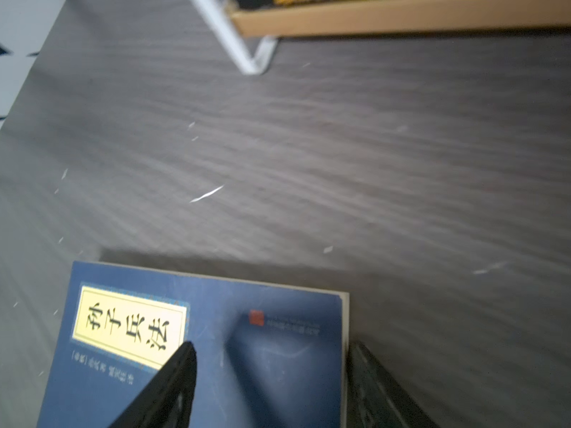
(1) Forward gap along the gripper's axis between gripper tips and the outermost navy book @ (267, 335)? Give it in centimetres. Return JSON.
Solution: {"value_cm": 0.6}
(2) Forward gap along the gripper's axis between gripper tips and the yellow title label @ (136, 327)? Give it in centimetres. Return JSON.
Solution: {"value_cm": 3.0}
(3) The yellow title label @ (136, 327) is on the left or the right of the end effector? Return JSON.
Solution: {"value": "left"}
